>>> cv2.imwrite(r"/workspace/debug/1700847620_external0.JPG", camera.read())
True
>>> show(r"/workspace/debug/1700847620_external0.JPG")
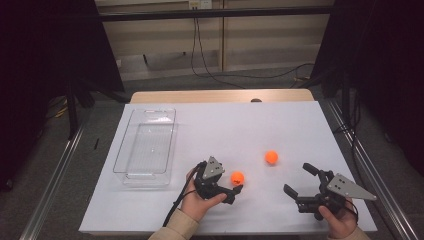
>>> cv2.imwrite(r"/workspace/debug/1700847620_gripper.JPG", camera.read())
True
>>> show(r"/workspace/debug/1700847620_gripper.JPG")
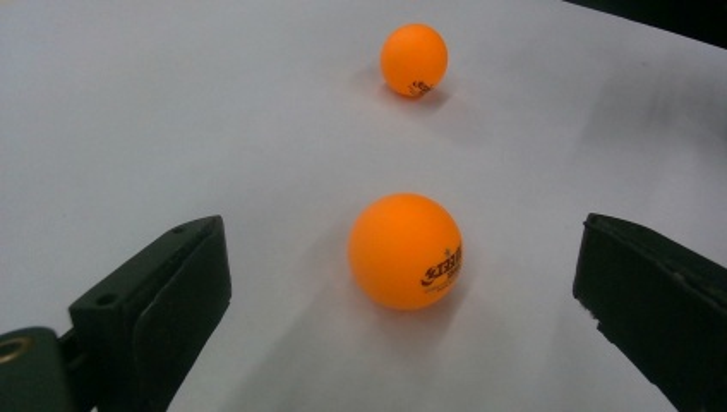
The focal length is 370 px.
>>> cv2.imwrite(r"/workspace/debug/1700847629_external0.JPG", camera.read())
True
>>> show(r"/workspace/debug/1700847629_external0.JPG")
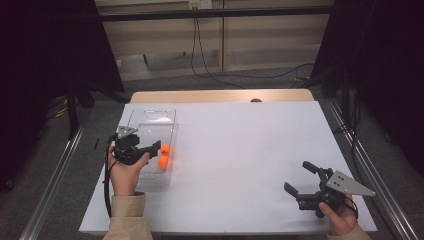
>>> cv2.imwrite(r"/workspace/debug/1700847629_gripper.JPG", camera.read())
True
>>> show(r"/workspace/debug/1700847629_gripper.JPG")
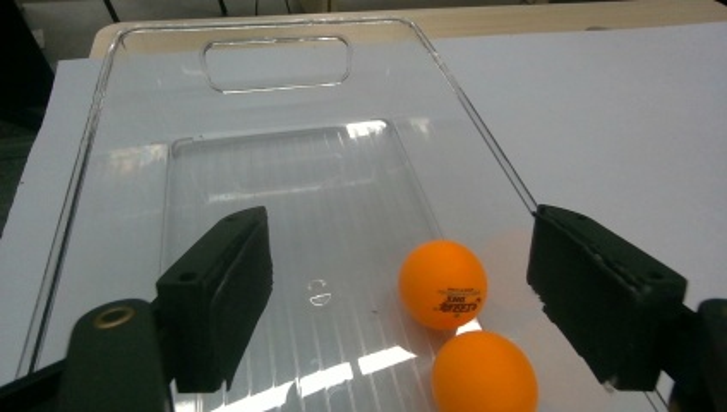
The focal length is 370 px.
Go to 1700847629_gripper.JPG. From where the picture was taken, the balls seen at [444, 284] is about 6.1 inches away.
